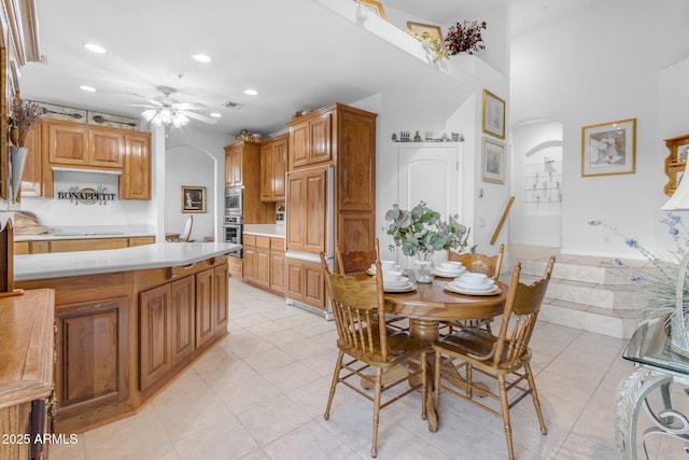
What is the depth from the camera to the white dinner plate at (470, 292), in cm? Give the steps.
Opposite edges: (443, 288), (501, 291)
Actual size parallel to the image plane ≈ 32.9 cm
Size in pixels = sqrt((501 - 443)^2 + (291 - 288)^2) = 58 px
Focal length ≈ 340 px
Depth = focal length * actual size / size in pixels = 340 * 32.9 / 58 = 192.9 cm
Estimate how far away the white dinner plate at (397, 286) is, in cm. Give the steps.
Opposite edges: (383, 289), (416, 285)
Actual size parallel to the image plane ≈ 19.2 cm
Size in pixels = sqrt((416 - 383)^2 + (289 - 285)^2) = 33 px
Depth = focal length * actual size / size in pixels = 340 * 19.2 / 33 = 197.8 cm
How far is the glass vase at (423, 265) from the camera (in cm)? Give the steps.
Opposite edges: (422, 250), (423, 283)
Actual size parallel to the image plane ≈ 22.5 cm
Size in pixels = sqrt((423 - 422)^2 + (283 - 250)^2) = 33 px
Depth = focal length * actual size / size in pixels = 340 * 22.5 / 33 = 231.8 cm
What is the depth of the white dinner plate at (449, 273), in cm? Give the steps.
Opposite edges: (433, 271), (465, 271)
Actual size parallel to the image plane ≈ 23.1 cm
Size in pixels = 465 - 433 = 32 px
Depth = focal length * actual size / size in pixels = 340 * 23.1 / 32 = 245.4 cm
